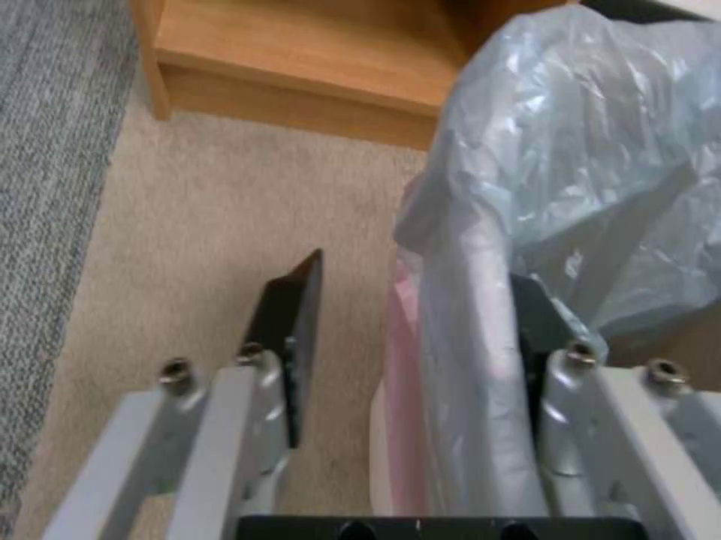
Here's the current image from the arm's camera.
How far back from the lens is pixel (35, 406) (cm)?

27.5 centimeters

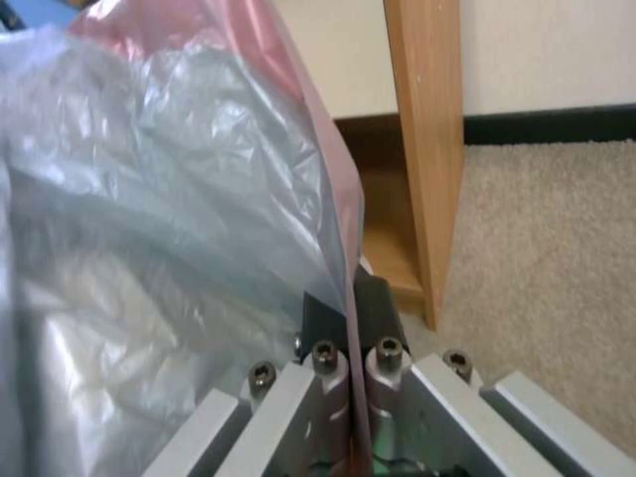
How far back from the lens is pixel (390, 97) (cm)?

31.7 centimeters

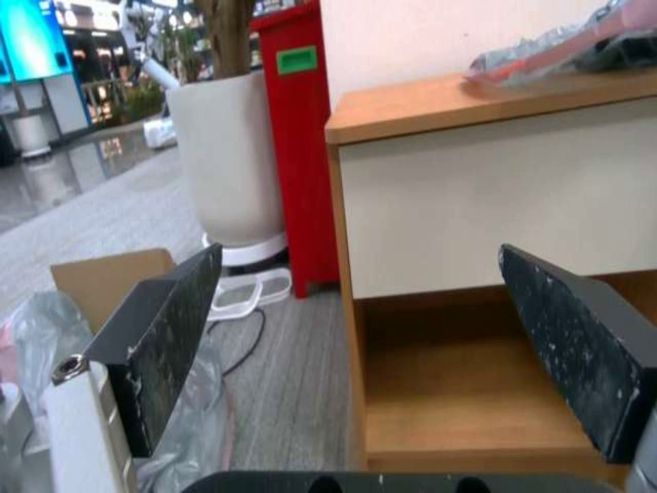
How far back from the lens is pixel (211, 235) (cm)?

108.9 centimeters

